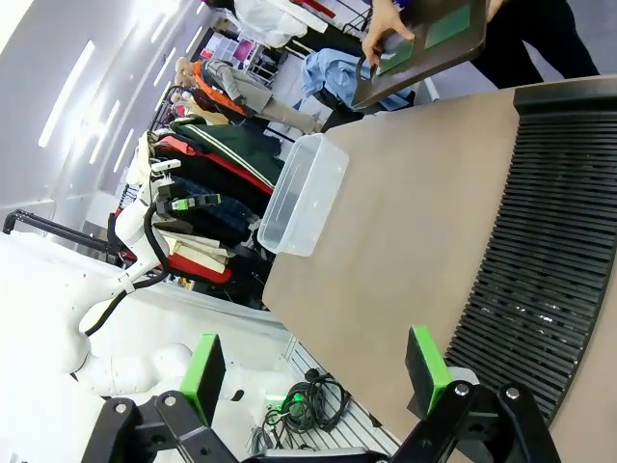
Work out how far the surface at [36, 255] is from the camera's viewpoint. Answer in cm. 157.0
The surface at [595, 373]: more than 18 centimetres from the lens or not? Yep
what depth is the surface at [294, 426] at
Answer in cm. 86.7
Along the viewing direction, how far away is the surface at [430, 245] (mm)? 550
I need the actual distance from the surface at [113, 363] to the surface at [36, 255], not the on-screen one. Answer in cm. 133.8
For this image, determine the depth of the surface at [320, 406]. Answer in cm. 85.7
